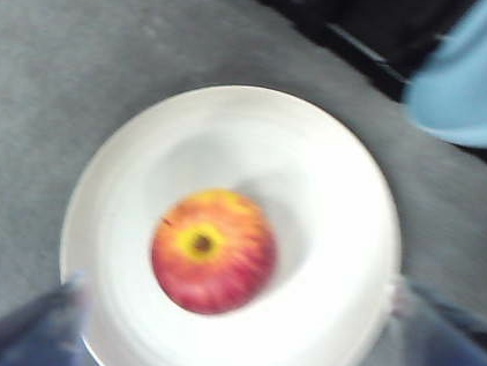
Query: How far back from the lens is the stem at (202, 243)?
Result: about 26.7 cm
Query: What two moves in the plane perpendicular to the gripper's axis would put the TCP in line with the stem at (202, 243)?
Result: left 1.9 cm; down 5.0 cm
